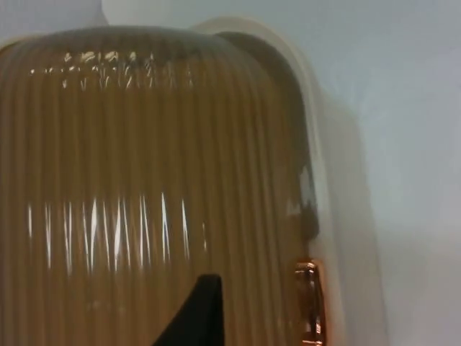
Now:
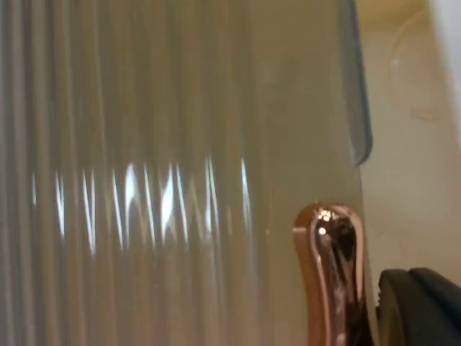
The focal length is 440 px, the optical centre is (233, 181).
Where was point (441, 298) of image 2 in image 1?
on the gripper
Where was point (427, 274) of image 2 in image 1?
on the gripper
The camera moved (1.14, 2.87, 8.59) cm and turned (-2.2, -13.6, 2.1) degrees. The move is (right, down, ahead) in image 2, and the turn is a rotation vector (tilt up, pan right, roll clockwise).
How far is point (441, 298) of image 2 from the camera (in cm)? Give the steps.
In image 1: it moves with the camera, so can't triangulate
Depth by eye ≈ 9.9 cm
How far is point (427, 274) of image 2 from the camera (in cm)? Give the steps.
In image 1: it moves with the camera, so can't triangulate
Depth by eye ≈ 11.2 cm
